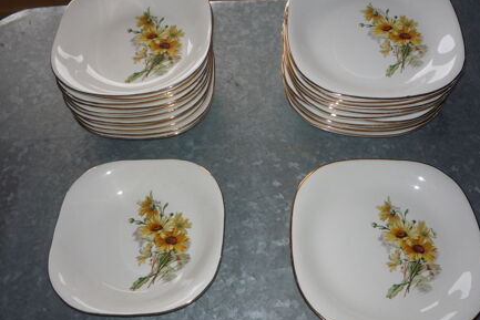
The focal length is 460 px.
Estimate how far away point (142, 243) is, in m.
0.577
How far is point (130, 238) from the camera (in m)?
0.577
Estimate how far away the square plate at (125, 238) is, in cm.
59.3
